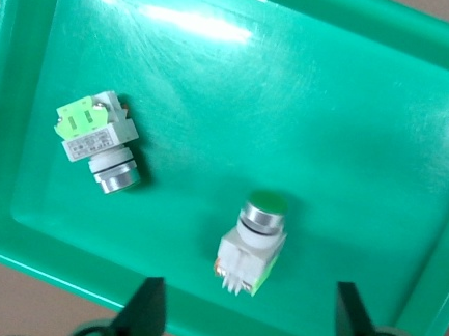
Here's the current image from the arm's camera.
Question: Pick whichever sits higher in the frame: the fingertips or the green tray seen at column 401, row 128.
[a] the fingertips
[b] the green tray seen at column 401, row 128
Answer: b

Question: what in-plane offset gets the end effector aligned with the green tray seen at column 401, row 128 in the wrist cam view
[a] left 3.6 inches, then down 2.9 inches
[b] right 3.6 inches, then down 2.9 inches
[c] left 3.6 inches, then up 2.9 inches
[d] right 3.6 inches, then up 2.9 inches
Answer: d

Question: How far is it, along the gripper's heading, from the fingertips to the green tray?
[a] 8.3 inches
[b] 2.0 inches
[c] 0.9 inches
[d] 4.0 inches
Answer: d

